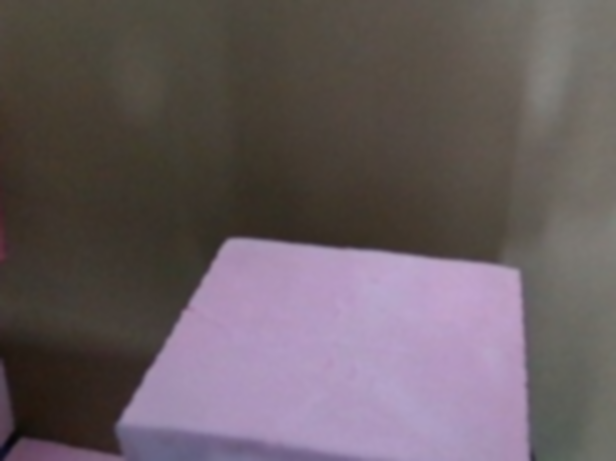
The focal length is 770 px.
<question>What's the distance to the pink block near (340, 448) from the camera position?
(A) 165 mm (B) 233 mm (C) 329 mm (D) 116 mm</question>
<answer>(D) 116 mm</answer>
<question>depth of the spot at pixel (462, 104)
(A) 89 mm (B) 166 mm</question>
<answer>(B) 166 mm</answer>
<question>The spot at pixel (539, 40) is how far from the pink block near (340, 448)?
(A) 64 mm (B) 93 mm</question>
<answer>(B) 93 mm</answer>
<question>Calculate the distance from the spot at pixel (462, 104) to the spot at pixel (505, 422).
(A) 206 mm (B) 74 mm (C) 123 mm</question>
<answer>(B) 74 mm</answer>
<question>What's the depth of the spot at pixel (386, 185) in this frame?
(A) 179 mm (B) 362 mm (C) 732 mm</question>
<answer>(A) 179 mm</answer>
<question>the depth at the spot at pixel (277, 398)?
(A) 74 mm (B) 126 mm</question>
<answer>(B) 126 mm</answer>
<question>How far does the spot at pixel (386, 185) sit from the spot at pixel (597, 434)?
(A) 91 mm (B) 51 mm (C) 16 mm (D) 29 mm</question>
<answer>(A) 91 mm</answer>
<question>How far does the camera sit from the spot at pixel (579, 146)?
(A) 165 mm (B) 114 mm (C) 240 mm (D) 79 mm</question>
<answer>(A) 165 mm</answer>
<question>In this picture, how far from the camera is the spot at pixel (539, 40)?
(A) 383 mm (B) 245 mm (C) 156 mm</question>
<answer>(C) 156 mm</answer>
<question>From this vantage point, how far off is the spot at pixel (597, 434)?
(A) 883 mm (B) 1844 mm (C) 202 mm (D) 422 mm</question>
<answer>(C) 202 mm</answer>
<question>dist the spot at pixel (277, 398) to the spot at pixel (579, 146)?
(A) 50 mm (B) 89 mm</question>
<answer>(B) 89 mm</answer>
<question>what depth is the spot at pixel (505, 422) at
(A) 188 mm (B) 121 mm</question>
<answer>(B) 121 mm</answer>
